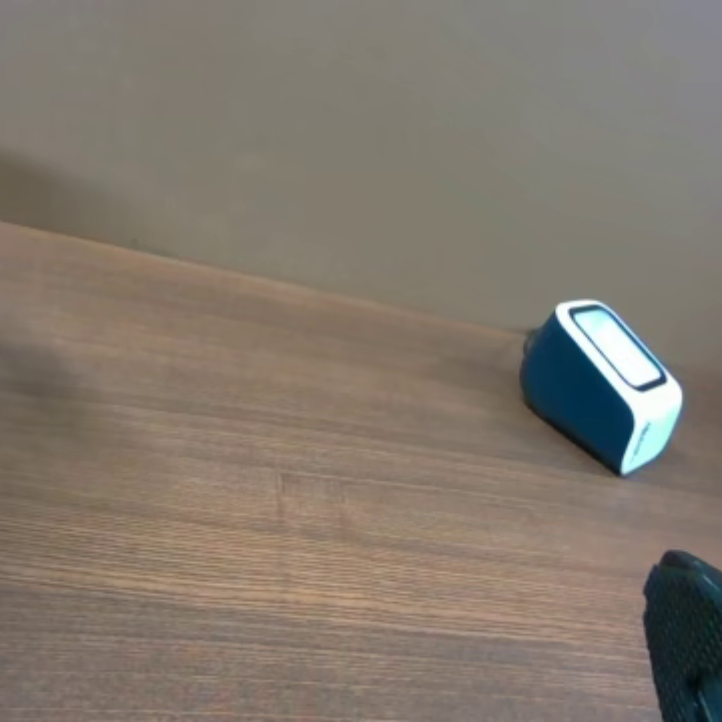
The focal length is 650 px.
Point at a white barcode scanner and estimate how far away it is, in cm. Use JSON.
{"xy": [598, 388], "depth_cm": 48.4}
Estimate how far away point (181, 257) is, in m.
0.610
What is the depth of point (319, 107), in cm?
55.1
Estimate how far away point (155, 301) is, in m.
0.521
